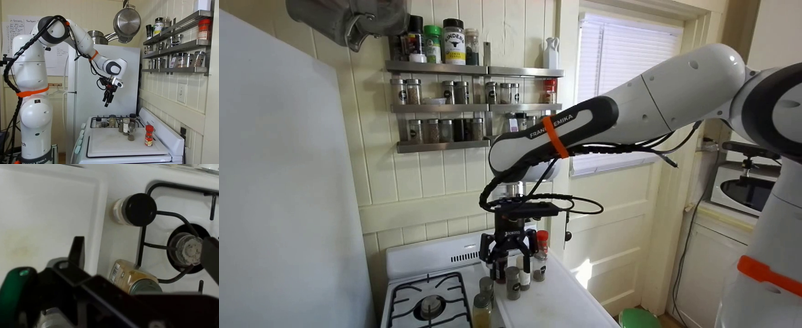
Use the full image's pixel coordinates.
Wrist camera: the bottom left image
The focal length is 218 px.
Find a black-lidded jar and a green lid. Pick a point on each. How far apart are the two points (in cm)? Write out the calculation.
Black-lidded jar: pixel (141, 209), depth ≈ 29.4 cm
Green lid: pixel (146, 287), depth ≈ 28.9 cm
Difference in the image plane ≈ 10.4 cm
Depth difference = 29.4 − 28.9 = 0.5 cm
Distance = √(difference in the image plane² + depth difference²) = √(10.4² + 0.5²) = 10.4 cm
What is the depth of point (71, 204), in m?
0.340
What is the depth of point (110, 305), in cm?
8.0
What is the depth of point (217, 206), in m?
0.453
